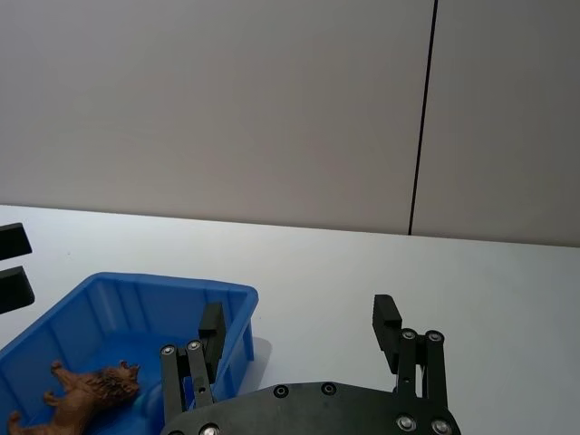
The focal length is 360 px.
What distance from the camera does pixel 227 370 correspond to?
27.7cm

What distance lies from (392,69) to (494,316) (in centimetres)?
31.6

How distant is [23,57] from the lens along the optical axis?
0.56 m

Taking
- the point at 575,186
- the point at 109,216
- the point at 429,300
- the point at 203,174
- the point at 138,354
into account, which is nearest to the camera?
the point at 138,354

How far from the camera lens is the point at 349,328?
0.37 meters

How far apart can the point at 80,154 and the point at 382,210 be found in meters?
0.52

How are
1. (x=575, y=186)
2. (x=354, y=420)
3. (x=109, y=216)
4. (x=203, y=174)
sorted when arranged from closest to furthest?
(x=354, y=420) → (x=575, y=186) → (x=203, y=174) → (x=109, y=216)

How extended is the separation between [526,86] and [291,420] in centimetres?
47.6

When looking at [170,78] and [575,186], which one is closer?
[575,186]

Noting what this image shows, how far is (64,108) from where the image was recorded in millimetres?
585

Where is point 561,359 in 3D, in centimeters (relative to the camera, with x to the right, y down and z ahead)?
(25.2, 13.1, 32.7)

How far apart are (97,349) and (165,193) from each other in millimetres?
316

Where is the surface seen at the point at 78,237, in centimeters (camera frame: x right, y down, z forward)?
(-34.0, 3.2, 57.4)

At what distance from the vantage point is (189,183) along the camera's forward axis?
59.6 cm

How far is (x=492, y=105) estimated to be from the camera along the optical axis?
440 millimetres

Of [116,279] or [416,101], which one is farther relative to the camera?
[416,101]

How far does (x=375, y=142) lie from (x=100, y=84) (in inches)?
16.99

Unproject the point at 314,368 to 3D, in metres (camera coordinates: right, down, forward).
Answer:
(0.024, 0.140, 0.331)

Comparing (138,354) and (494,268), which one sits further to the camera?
(494,268)

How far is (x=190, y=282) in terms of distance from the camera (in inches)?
13.35

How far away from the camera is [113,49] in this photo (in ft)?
1.71

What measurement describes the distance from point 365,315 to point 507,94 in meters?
0.32

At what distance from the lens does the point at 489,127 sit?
0.45 m
